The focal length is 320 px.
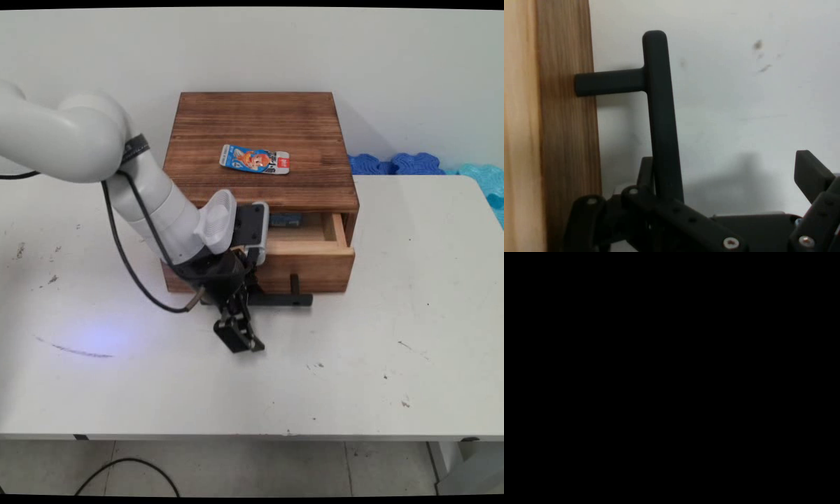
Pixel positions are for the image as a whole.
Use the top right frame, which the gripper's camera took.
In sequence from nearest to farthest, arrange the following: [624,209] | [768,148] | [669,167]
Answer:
[624,209] → [669,167] → [768,148]

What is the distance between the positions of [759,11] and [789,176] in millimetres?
126

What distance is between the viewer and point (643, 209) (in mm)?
122

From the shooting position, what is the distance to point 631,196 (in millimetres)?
131

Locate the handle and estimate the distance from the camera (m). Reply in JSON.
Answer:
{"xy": [661, 115], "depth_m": 0.171}

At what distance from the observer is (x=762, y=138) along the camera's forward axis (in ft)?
0.75

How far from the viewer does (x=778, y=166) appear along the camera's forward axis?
0.23 m

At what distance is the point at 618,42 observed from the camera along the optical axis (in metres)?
0.24

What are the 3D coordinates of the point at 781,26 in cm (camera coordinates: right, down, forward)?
(8.3, -7.6, 24.4)

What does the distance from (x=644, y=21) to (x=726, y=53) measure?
0.07 m

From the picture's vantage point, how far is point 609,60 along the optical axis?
240 mm

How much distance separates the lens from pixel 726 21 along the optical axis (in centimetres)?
24.5

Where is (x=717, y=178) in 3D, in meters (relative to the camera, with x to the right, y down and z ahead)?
(0.032, 0.038, 0.225)

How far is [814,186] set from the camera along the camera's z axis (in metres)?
0.16

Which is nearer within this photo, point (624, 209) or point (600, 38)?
point (624, 209)

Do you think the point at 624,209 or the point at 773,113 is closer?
the point at 624,209

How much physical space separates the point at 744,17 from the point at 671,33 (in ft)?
0.19

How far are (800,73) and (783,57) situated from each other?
0.02 metres
